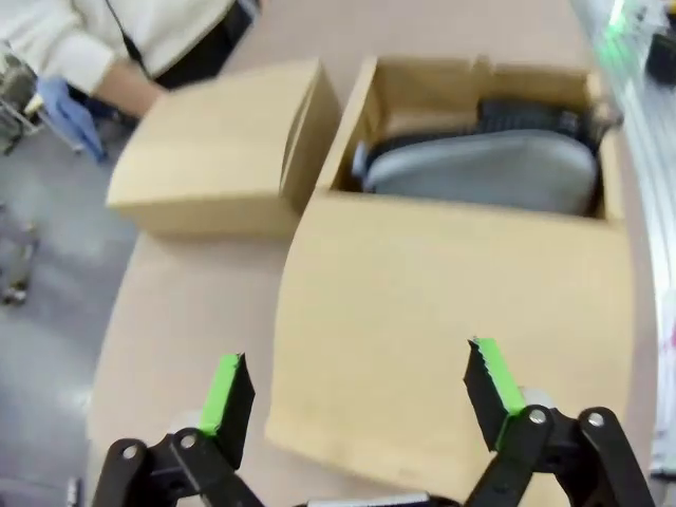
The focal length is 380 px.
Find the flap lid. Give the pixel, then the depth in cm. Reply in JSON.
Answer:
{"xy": [444, 318], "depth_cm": 24.8}

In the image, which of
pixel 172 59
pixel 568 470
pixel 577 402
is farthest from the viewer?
pixel 172 59

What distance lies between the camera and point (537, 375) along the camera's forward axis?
0.686 ft

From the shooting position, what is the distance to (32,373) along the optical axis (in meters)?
1.610

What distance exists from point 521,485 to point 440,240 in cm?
21.8

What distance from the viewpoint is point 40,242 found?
2.081 meters

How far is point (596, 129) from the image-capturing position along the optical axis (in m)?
0.272

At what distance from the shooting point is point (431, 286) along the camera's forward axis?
26.0 cm

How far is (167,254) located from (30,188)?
3.308 m

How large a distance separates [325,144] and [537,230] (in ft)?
0.862

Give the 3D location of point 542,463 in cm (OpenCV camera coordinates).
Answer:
(5.7, 5.6, 8.5)

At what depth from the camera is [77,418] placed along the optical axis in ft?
4.528

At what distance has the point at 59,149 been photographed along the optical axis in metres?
2.613

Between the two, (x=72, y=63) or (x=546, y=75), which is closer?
(x=546, y=75)

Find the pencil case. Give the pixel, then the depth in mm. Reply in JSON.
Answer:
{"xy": [475, 170], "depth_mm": 312}

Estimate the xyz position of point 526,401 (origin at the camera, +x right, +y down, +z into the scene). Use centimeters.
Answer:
(5.5, 4.1, 9.7)

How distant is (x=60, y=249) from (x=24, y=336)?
60.1cm

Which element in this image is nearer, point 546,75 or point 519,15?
point 546,75

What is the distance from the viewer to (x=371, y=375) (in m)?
0.253

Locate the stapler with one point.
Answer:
[528,111]
